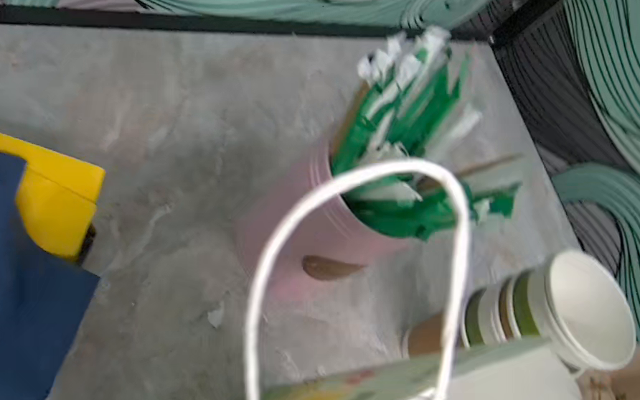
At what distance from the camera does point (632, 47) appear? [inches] about 32.0 in
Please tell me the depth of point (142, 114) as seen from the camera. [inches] about 19.0 in
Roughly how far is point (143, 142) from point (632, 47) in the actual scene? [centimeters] about 68.0 cm
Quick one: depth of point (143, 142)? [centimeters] about 46.9 cm
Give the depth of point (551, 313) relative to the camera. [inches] about 16.1 in
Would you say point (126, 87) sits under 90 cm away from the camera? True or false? true
